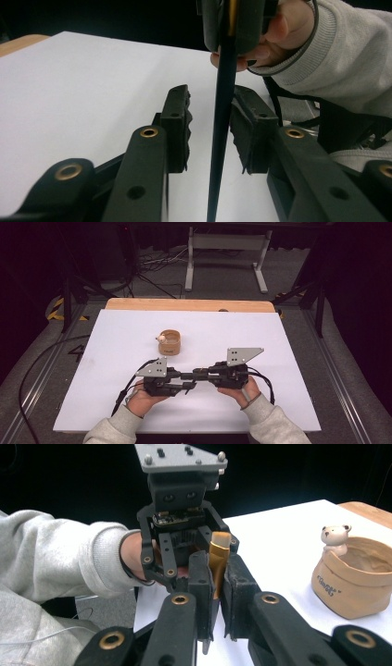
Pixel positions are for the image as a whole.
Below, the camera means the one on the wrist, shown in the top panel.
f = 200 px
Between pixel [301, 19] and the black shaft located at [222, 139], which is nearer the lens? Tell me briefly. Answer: The black shaft located at [222, 139] is closer to the camera.
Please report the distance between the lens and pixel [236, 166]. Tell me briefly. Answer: About 22.9 cm.
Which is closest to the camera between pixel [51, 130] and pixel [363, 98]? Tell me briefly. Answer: pixel [51, 130]
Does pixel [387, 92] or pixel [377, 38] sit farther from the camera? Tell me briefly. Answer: Pixel [387, 92] is deeper.
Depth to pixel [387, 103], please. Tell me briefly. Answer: I'd estimate 28.8 cm.
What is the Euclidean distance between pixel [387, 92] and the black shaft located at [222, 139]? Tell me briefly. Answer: Straight line: 30.7 cm.
